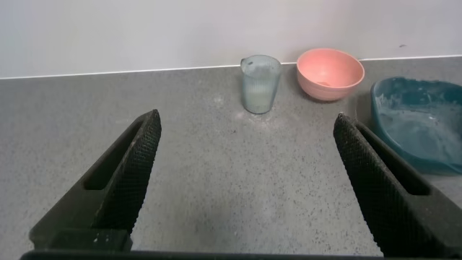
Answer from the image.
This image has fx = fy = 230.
the ribbed pale blue-green cup depth - 50.8 centimetres
the pink bowl_width - 14.3 centimetres
length of the ribbed pale blue-green cup - 12.6 centimetres
